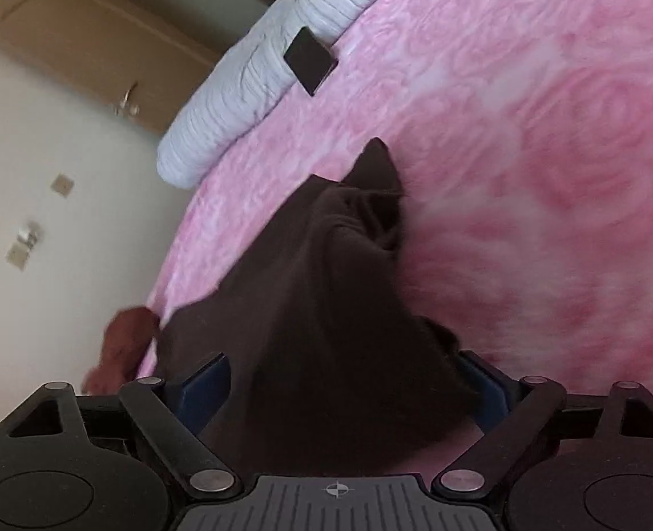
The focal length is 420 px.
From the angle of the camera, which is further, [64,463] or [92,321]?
[92,321]

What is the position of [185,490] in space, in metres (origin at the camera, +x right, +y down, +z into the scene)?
(-0.021, 0.033, 0.055)

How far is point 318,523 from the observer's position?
4.9cm

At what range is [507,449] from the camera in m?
0.066

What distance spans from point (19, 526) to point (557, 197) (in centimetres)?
18.7

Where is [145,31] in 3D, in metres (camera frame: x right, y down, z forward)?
(-1.052, -1.352, 2.080)

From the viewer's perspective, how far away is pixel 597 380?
0.362 feet

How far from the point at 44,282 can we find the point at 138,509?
1.859 m

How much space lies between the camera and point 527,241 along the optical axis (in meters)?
0.158

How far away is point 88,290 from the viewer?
64.22 inches

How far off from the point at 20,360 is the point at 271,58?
1.449 m

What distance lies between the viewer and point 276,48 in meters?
0.698

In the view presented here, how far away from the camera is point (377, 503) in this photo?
0.054 meters

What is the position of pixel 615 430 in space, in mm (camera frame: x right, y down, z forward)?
(54, 31, 63)

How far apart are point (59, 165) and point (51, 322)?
757 millimetres

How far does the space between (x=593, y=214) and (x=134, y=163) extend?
2.184m

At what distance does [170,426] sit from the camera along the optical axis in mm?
74

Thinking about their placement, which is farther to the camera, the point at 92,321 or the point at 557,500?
the point at 92,321

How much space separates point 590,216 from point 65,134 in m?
2.236

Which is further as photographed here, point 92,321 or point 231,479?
point 92,321

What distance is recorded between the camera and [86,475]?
54 mm
